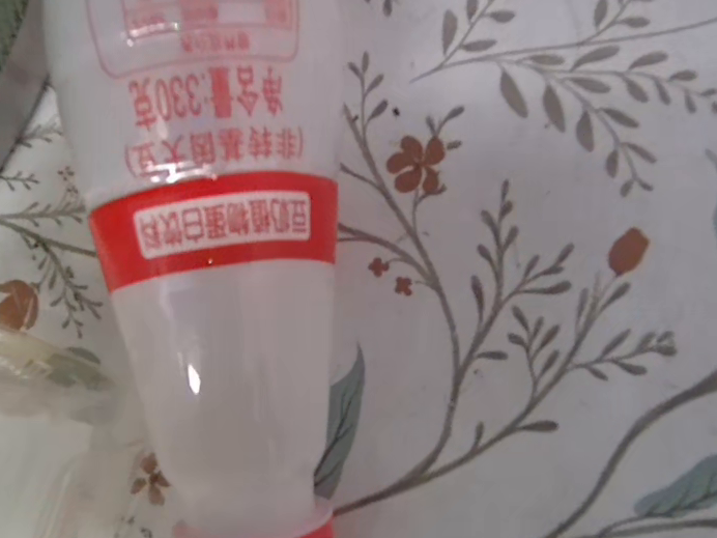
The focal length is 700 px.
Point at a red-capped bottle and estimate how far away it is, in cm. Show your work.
Pixel: (209, 227)
Endpoints: (78, 175), (336, 144)
Apparent size = sqrt((336 - 78)^2 + (175 - 144)^2) = 260 px
Physical size: about 4.5 cm
Distance from the camera = focal length * physical size / apparent size = 700 * 4.5 / 260 = 12.1 cm
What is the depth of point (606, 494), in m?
0.142
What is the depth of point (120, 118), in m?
0.112
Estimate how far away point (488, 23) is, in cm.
15.7
